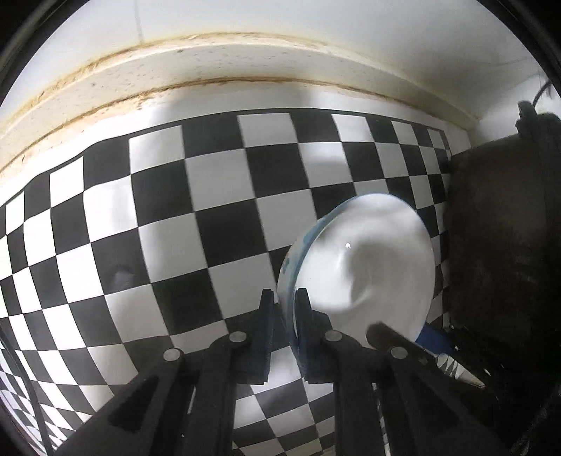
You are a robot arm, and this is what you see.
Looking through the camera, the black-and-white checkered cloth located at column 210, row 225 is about 13.2 cm away.
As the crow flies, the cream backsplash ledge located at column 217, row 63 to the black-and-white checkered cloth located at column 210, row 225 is 13.4 cm.
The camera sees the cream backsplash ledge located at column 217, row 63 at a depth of 12.6 cm.
